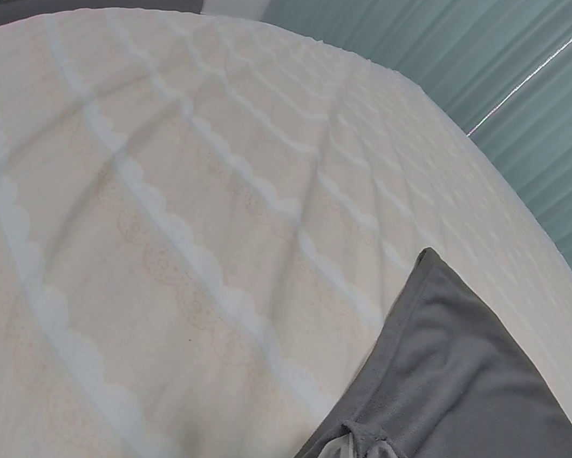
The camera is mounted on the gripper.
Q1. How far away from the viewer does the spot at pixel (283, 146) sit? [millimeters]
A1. Measured from the camera, the spot at pixel (283, 146) is 272 mm away.

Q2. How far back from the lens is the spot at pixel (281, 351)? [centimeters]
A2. From the viewpoint of this photo, the spot at pixel (281, 351) is 14.2 cm away.

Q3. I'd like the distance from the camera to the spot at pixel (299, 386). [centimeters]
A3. In camera coordinates, the spot at pixel (299, 386) has a depth of 13.3 cm.

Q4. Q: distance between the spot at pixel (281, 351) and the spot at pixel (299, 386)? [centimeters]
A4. The estimated distance from the spot at pixel (299, 386) to the spot at pixel (281, 351) is 2.1 cm.

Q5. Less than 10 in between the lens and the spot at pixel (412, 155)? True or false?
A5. False

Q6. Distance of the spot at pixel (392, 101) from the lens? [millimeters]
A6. In this image, the depth of the spot at pixel (392, 101) is roughly 646 mm.

